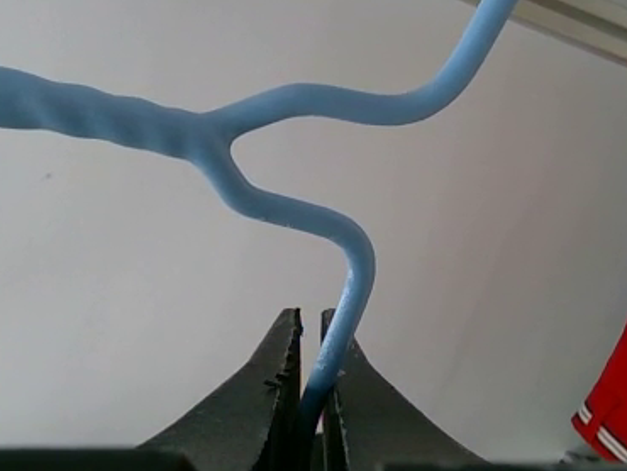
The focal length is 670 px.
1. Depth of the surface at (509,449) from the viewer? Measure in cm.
77.5 centimetres
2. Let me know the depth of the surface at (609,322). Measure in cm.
71.5 centimetres
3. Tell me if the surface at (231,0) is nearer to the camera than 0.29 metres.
no
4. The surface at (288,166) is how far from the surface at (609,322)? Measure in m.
0.392 metres
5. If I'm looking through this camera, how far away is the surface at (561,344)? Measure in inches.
28.4 inches
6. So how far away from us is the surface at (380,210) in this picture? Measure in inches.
25.3 inches
